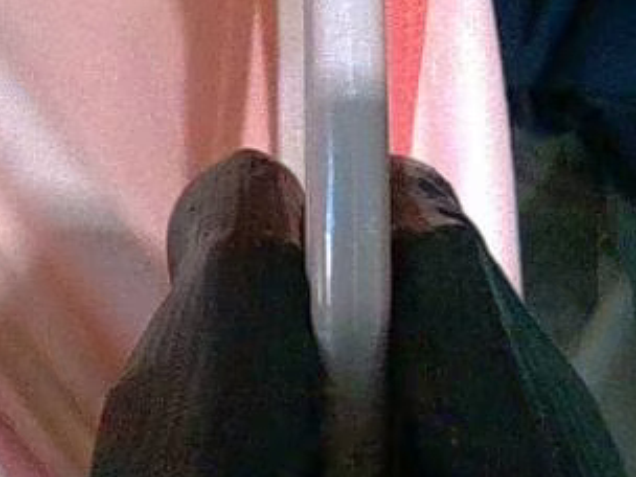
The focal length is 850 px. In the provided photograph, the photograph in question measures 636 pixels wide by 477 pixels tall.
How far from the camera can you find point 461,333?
6.6 cm

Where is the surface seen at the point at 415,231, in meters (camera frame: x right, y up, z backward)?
(0.008, 0.001, -0.075)

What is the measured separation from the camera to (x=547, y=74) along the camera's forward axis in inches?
17.75

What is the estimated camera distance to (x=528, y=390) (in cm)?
6.3

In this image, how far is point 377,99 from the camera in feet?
0.232

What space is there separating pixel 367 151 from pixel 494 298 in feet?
0.051

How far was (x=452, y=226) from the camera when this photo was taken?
7.6cm

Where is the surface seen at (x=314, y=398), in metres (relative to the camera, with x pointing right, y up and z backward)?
(0.000, -0.011, -0.062)

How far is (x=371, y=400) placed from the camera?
0.221ft

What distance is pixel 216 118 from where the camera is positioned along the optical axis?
17.6 centimetres

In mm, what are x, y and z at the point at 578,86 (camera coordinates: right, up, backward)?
(134, 79, -440)

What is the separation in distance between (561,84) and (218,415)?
42.0 cm

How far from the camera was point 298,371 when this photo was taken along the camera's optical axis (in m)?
0.062

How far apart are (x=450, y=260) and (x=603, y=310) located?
3.290 ft

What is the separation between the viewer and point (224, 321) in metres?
0.064
